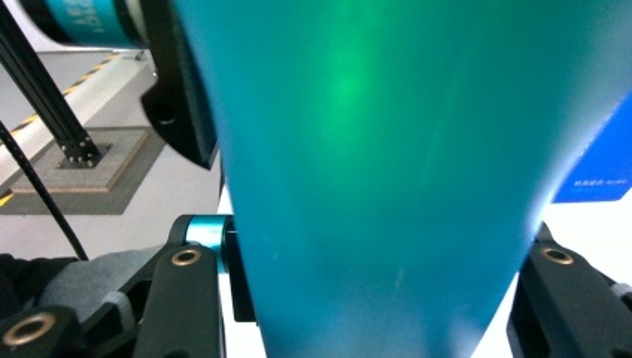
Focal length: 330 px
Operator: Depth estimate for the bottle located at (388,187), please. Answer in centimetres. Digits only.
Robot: 4.7
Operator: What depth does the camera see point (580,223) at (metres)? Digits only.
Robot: 0.290
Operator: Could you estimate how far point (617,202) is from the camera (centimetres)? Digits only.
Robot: 30.6
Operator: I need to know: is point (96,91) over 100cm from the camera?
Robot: yes
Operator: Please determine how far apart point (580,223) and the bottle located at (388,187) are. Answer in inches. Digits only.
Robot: 13.2
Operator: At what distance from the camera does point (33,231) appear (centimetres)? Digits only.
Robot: 119.4
